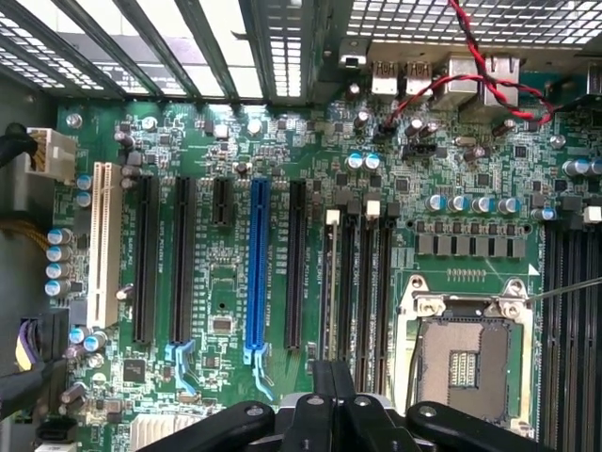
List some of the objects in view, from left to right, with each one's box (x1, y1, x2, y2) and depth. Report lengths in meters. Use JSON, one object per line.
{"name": "white plastic connector", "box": [24, 127, 77, 183], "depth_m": 0.185}
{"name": "green motherboard", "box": [54, 101, 599, 452], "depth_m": 0.207}
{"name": "white plastic connector", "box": [87, 162, 122, 328], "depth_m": 0.190}
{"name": "white plastic connector", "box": [130, 413, 203, 452], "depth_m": 0.198}
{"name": "white plastic connector", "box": [325, 209, 341, 225], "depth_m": 0.186}
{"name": "white plastic connector", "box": [366, 200, 380, 220], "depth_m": 0.187}
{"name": "white plastic connector", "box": [583, 206, 602, 224], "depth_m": 0.188}

